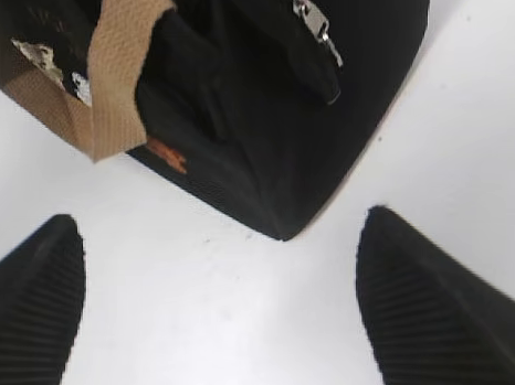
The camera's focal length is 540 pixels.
Q1. How far is the tan handle beyond where the jaws currently end, along the gripper axis (centimeters)?
A1. 16.0 cm

Q2. How far forward, along the gripper's axis, is the bag at (226, 40) from the tips of the jaws (centimeters)?
A2. 10.9 cm

Q3. Could you tell me how far to the left or right the tan handle is from the fingers (centimeters)?
A3. 5.7 cm left

Q4. Shift needed to aim at the bag at (226, 40), excluding any forward motion (centimeters)?
A4. 0.4 cm right and 2.2 cm up

